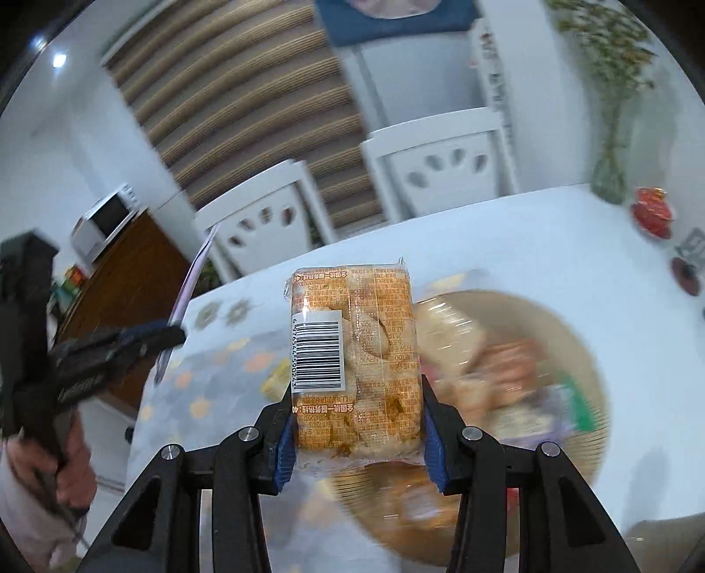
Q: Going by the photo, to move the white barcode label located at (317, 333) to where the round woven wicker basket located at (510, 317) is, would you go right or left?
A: right
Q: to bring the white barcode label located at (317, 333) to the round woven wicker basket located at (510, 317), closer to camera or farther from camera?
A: farther
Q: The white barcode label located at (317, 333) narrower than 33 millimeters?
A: yes
